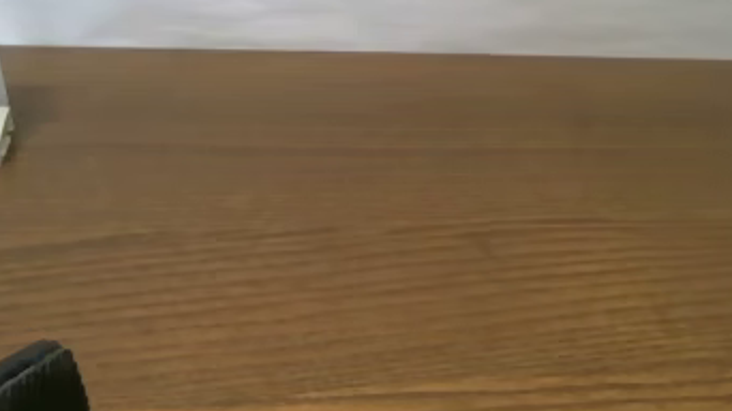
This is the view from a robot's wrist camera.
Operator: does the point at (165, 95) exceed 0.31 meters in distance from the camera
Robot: Yes.
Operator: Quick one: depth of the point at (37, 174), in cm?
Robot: 45 centimeters.
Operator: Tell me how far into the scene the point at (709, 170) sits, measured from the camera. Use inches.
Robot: 20 inches.
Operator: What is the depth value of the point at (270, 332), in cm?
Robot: 35 centimeters.
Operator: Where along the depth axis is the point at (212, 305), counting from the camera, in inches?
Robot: 14 inches.
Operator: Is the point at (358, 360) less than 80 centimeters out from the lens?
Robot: Yes.
